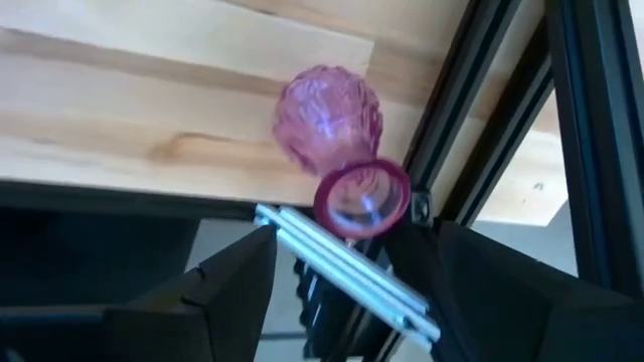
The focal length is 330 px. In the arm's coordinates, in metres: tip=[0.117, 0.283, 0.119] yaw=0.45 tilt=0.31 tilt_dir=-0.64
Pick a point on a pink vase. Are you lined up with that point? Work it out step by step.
Pink vase: pixel (327, 121)
Spot straight below the gripper: (346, 193)
Error right in the image: about -0.003 m
Error up in the image: about 0.015 m
Image right, in the arm's axes = (cos(yaw), sin(yaw)) = (cos(0.45), sin(0.45)) = (0.900, 0.435)
Image up, in the arm's axes = (-sin(yaw), cos(yaw)) = (-0.435, 0.900)
Move = error right * image right + error up * image up = -0.003 * (0.900, 0.435) + 0.015 * (-0.435, 0.900) = (-0.009, 0.012) m
New position = tip + move = (0.117, 0.283) + (-0.009, 0.012) = (0.108, 0.295) m
Length of the move = sqrt((-0.009)^2 + 0.012^2) = 0.015 m
Lined up (within 0.02 m)? 0.015 < 0.02, so yes
